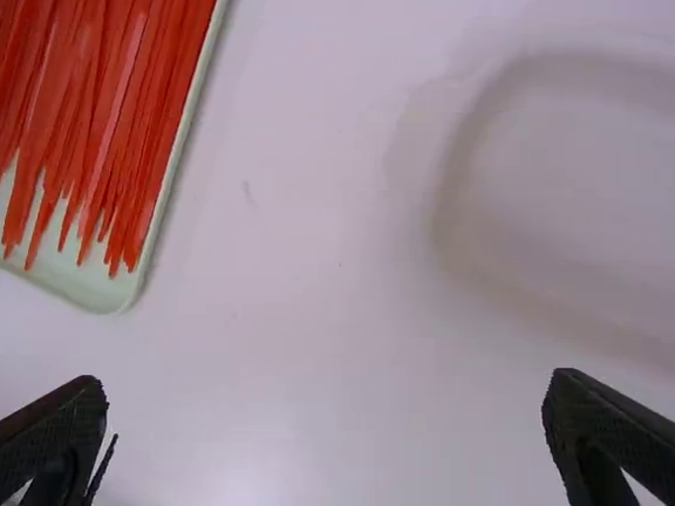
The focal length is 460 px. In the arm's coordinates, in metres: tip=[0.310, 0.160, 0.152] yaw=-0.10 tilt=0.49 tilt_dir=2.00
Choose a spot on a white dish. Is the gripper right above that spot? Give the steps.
White dish: pixel (580, 203)
Where the gripper would land: (409, 277)
Offset right in the picture ≈ 0.092 m
Offset up in the picture ≈ 0.042 m
Picture right, in the arm's axes = (cos(yaw), sin(yaw)) = (cos(-0.10), sin(-0.10)) = (0.995, -0.100)
Picture up, in the arm's axes = (-sin(yaw), cos(yaw)) = (0.100, 0.995)
Move = offset right × picture right + offset up × picture up = 0.092 × (0.995, -0.100) + 0.042 × (0.100, 0.995) = (0.096, 0.033) m
Target = tip + move = (0.310, 0.160) + (0.096, 0.033) = (0.406, 0.193) m
Length of the move = √(0.096² + 0.033²) = 0.102 m
Lined up (within 0.02 m)? 0.102 ≥ 0.02, so no
